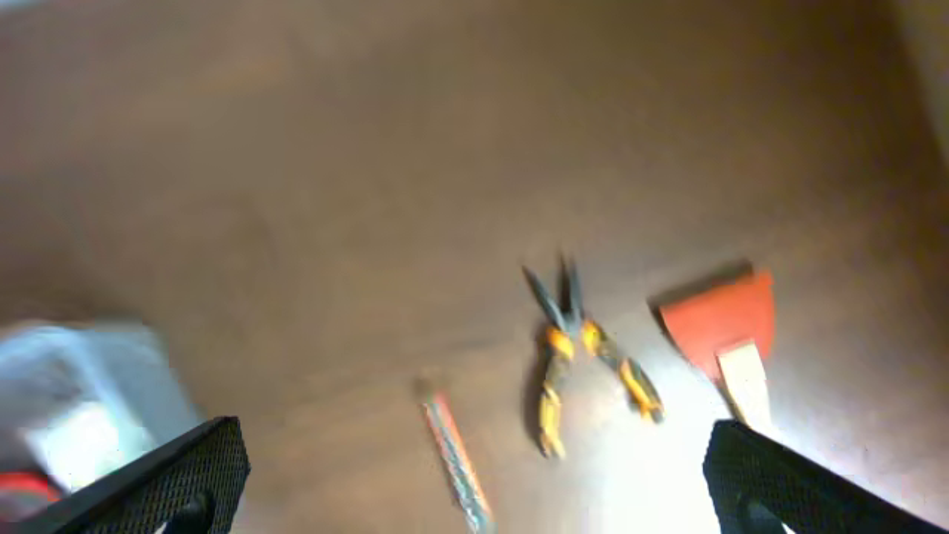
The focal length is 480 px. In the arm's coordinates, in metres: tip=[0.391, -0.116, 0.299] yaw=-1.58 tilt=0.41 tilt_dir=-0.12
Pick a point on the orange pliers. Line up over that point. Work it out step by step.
Orange pliers: pixel (571, 328)
Spot straight below the gripper: (453, 299)
Gap right in the picture ~ 0.097 m
Gap up in the picture ~ -0.023 m
Picture right, in the arm's axes = (cos(yaw), sin(yaw)) = (cos(-1.58), sin(-1.58)) = (-0.009, -1.000)
Picture up, in the arm's axes = (-sin(yaw), cos(yaw)) = (1.000, -0.009)
Move = gap right * picture right + gap up * picture up = 0.097 * (-0.009, -1.000) + (-0.023) * (1.000, -0.009) = (-0.024, -0.097) m
Goal = tip + move = (0.391, -0.116) + (-0.024, -0.097) = (0.367, -0.213) m
Distance to move = sqrt((-0.024)**2 + (-0.097)**2) = 0.100 m
Lined up before moving (within 0.02 m)? 0.100 >= 0.02, so no
